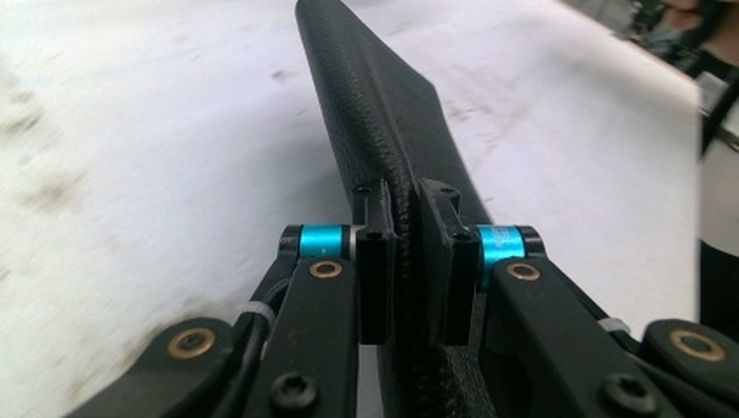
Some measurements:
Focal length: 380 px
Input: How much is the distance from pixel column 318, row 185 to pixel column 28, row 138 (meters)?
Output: About 0.113 m.
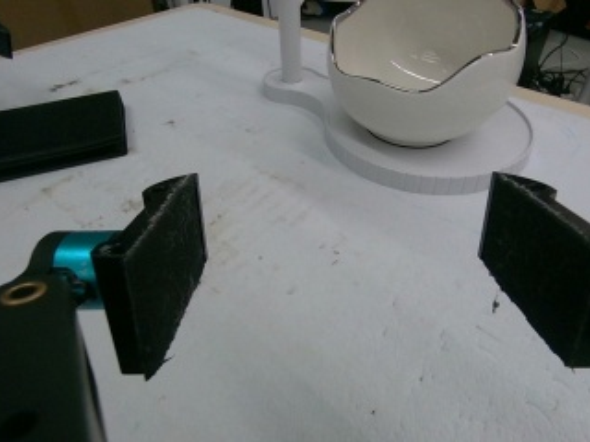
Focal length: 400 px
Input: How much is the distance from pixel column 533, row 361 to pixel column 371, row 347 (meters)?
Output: About 0.076 m.
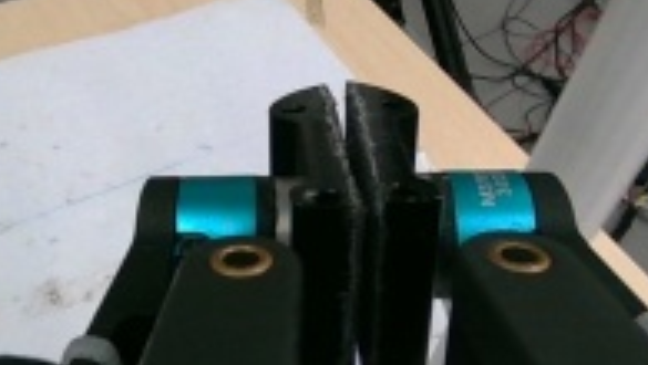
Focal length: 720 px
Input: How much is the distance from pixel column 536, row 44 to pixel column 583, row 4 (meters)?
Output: About 0.179 m.
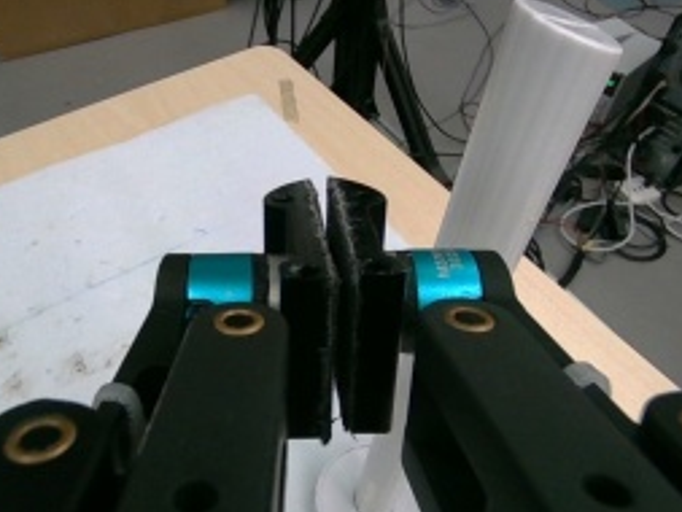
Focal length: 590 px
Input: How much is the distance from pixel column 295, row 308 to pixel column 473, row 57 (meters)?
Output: About 1.853 m.
